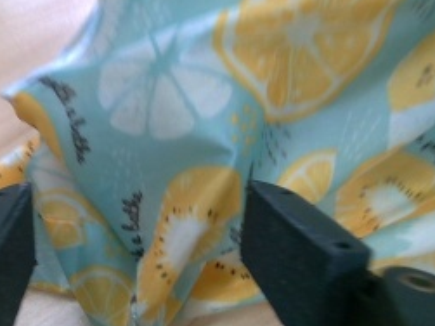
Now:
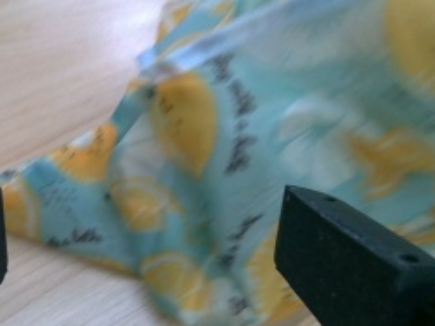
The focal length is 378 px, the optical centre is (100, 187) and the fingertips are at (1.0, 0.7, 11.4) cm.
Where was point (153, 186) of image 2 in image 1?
[68, 197]
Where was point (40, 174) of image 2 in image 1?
out of view
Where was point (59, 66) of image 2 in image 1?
out of view
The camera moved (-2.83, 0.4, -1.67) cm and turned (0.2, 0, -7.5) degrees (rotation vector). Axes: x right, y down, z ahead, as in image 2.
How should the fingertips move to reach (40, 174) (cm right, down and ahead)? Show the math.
Match in image 1: out of view, so can't triangulate
Depth by eye ≈ 16.0 cm
Right of the camera = (x - centre x) * depth / focal length = (40 - 100) * 16.0 / 378 = -2.5 cm
Down from the camera = (y - centre y) * depth / focal length = (174 - 187) * 16.0 / 378 = -0.6 cm
Offset = (right, down, depth) - fingertips = (-2.5, -0.6, 16.0) - (1.0, 0.7, 11.4) = (-3.5, -1.3, 4.6) cm
Is that point where the fingertips would close? no
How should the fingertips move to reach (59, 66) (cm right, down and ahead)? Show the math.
Match in image 1: out of view, so can't triangulate
Depth by eye ≈ 24.2 cm
Right of the camera = (x - centre x) * depth / focal length = (59 - 100) * 24.2 / 378 = -2.6 cm
Down from the camera = (y - centre y) * depth / focal length = (66 - 187) * 24.2 / 378 = -7.7 cm
Offset = (right, down, depth) - fingertips = (-2.6, -7.7, 24.2) - (1.0, 0.7, 11.4) = (-3.6, -8.4, 12.8) cm
Is that point where the fingertips would close? no
